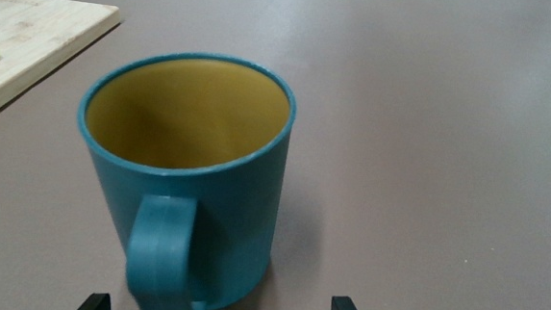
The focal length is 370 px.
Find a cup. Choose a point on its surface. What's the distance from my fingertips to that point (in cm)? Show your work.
Where the fingertips would meet: pixel (223, 302), depth ≈ 16.4 cm
Cup: pixel (187, 178), depth ≈ 11.2 cm
Ahead = object depth - fingertip depth = 11.2 - 16.4 = -5.2 cm
Right of the fingertips ≈ -0.7 cm
Down from the fingertips ≈ -5.7 cm
Distance = sqrt(ahead^2 + right^2 + down^2) = sqrt((-5.2)^2 + (-0.7)^2 + (-5.7)^2) = 7.7 cm
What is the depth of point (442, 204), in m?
0.233
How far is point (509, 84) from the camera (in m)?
0.359
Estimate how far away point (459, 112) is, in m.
0.316
